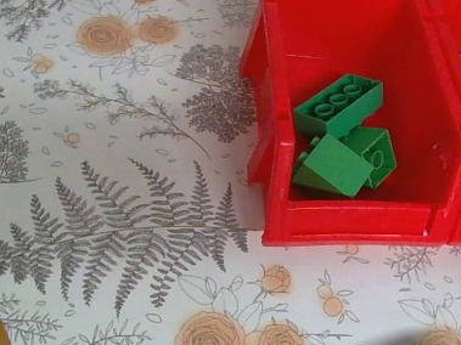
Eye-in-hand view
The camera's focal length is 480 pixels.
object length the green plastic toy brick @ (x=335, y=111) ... 2.7 inches
